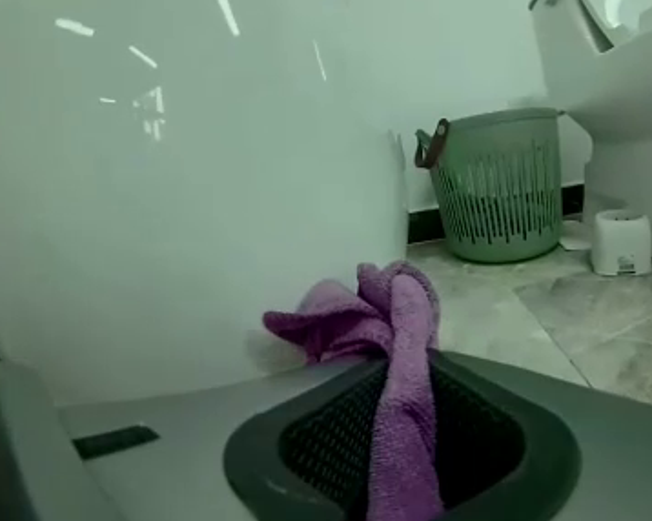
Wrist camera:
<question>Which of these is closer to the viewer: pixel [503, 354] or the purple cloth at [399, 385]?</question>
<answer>The purple cloth at [399, 385] sits closer.</answer>
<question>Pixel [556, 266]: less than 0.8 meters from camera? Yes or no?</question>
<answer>yes</answer>
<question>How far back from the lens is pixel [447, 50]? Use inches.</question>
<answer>Approximately 24.2 inches.</answer>
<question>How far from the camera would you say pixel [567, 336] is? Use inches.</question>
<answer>10.1 inches or so.</answer>
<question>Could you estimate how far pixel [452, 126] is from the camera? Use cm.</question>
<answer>43.6 centimeters or so.</answer>
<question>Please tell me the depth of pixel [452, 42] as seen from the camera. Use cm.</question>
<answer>It's 60.1 centimeters away.</answer>
